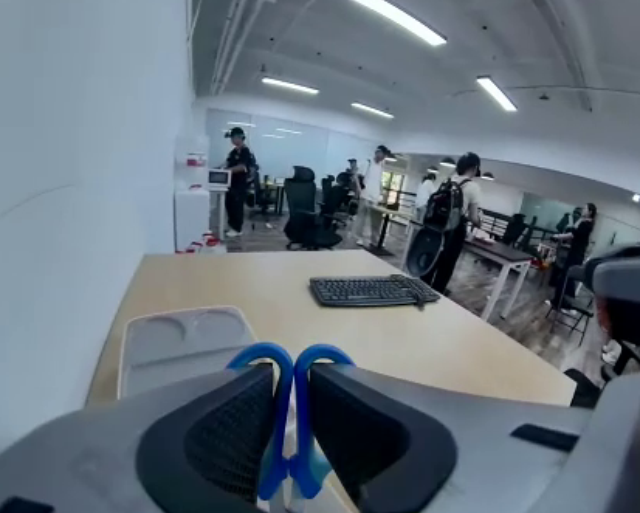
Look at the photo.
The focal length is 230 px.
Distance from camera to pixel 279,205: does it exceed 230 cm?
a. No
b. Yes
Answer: b
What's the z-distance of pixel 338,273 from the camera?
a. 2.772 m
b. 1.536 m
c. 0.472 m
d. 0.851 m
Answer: d
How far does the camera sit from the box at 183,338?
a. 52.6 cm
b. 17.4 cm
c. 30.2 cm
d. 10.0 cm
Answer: c
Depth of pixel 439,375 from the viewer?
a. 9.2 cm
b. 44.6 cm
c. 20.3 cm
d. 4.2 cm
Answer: b
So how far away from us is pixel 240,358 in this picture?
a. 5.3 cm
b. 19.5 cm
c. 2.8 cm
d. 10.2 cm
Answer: d
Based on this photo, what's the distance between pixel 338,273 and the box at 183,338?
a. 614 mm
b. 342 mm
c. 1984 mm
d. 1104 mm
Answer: a
